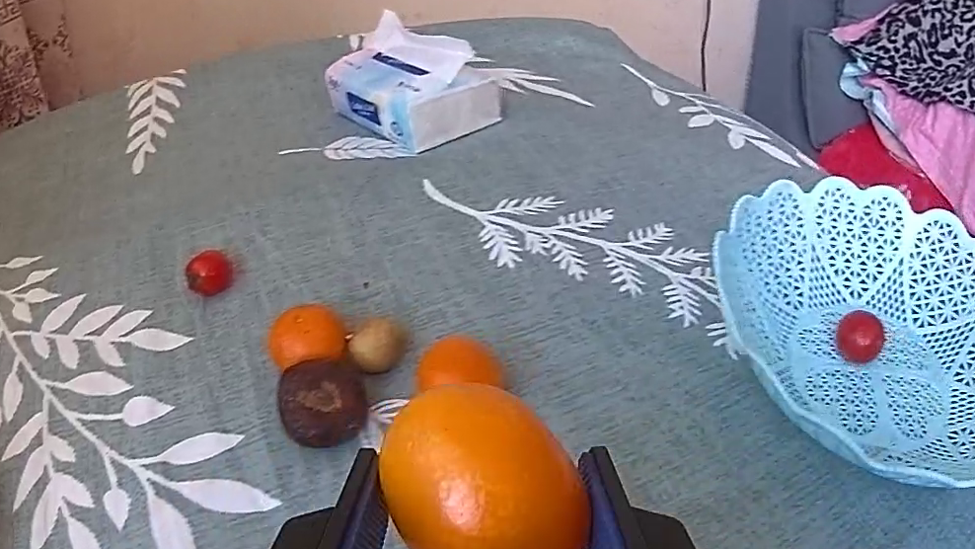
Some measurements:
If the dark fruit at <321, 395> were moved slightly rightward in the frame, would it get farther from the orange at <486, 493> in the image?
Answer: No
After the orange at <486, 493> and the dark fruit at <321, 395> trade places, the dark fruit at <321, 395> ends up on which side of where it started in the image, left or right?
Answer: Right
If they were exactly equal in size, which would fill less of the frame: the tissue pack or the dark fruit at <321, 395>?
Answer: The tissue pack
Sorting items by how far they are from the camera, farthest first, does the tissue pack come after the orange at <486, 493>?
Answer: No
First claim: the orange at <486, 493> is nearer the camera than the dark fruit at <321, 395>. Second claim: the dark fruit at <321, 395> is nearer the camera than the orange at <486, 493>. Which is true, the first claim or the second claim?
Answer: The first claim
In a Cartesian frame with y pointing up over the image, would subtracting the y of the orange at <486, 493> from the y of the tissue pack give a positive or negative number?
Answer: Positive
